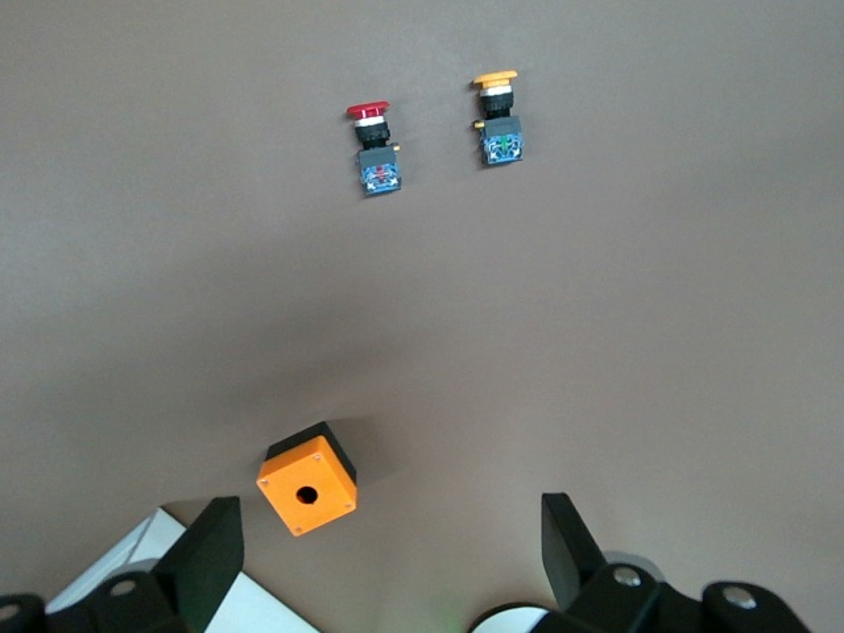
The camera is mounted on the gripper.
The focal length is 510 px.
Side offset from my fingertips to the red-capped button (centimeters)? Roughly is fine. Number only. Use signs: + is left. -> 3
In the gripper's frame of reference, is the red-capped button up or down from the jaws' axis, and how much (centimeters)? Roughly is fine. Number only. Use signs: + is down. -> -21
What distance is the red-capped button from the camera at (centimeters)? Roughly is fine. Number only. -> 44
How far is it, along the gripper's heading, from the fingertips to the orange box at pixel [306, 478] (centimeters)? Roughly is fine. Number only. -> 33
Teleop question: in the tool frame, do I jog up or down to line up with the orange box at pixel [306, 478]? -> down
